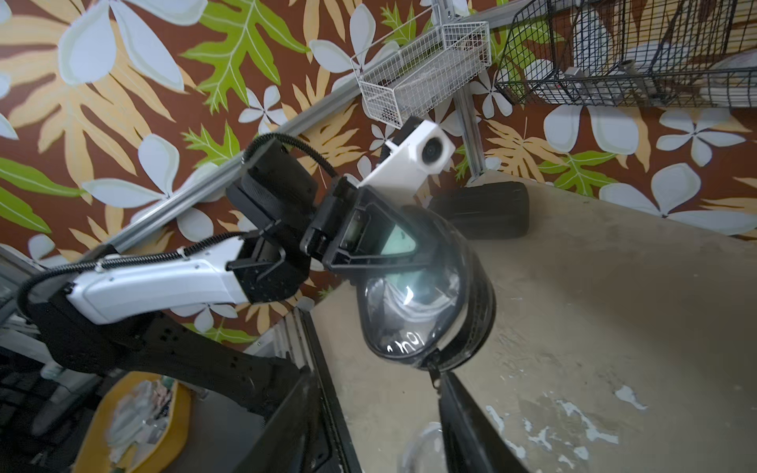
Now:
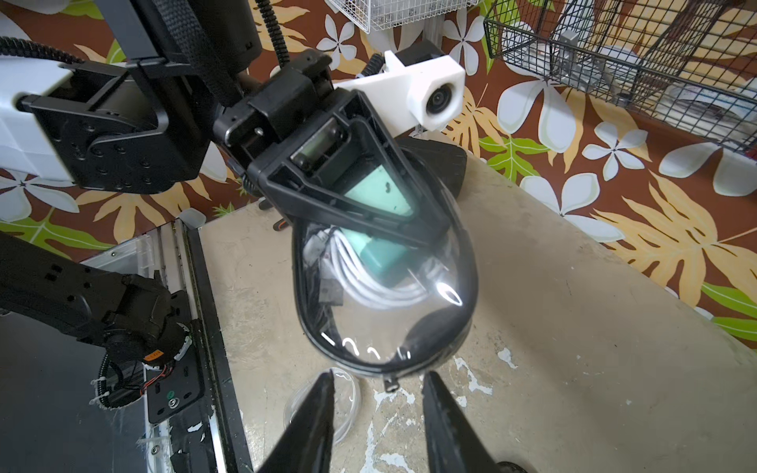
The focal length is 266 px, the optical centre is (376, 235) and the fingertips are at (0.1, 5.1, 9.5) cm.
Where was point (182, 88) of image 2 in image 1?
[289, 229]
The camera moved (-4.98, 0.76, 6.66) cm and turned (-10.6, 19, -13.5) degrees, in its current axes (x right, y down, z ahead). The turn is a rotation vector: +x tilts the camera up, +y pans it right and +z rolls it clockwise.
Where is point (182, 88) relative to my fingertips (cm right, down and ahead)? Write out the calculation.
Match in image 1: (289, 229)
Lens distortion: small, but non-square pixels can throw off triangulation
Depth ~ 16.8 cm
Right of the camera ~ -12.3 cm
Down from the camera ~ -8.7 cm
Offset = (right, down, depth) - fingertips = (-12.3, -8.7, 16.8) - (0.1, 5.1, 9.5) = (-12.4, -13.8, 7.3) cm
Between the fingers? no
